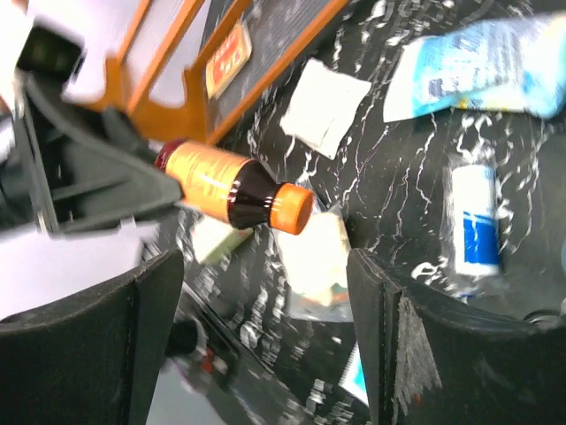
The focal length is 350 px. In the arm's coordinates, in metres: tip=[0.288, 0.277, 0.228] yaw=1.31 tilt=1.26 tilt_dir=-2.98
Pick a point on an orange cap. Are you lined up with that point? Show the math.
Orange cap: at (292, 208)
Going straight down, the gripper lands at: (455, 263)
Error right in the image ~ -0.024 m
Error up in the image ~ 0.029 m
Image right, in the arm's axes = (cos(yaw), sin(yaw)) = (cos(1.31), sin(1.31)) = (0.258, 0.966)
Image up, in the arm's axes = (-sin(yaw), cos(yaw)) = (-0.966, 0.258)
Move = error right * image right + error up * image up = -0.024 * (0.258, 0.966) + 0.029 * (-0.966, 0.258) = (-0.034, -0.016) m
Target = tip + move = (0.288, 0.277) + (-0.034, -0.016) = (0.254, 0.261) m
Length of the move = sqrt((-0.034)**2 + (-0.016)**2) = 0.038 m
Lined up (within 0.02 m)? 0.038 >= 0.02, so no
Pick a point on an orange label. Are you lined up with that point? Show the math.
Orange label: at (205, 170)
Going straight down, the gripper lands at: (455, 263)
Error right in the image ~ -0.063 m
Error up in the image ~ 0.053 m
Image right, in the arm's axes = (cos(yaw), sin(yaw)) = (cos(1.31), sin(1.31)) = (0.258, 0.966)
Image up, in the arm's axes = (-sin(yaw), cos(yaw)) = (-0.966, 0.258)
Move = error right * image right + error up * image up = -0.063 * (0.258, 0.966) + 0.053 * (-0.966, 0.258) = (-0.067, -0.047) m
Target = tip + move = (0.288, 0.277) + (-0.067, -0.047) = (0.221, 0.230) m
Length of the move = sqrt((-0.067)**2 + (-0.047)**2) = 0.082 m
Lined up (within 0.02 m)? 0.082 >= 0.02, so no
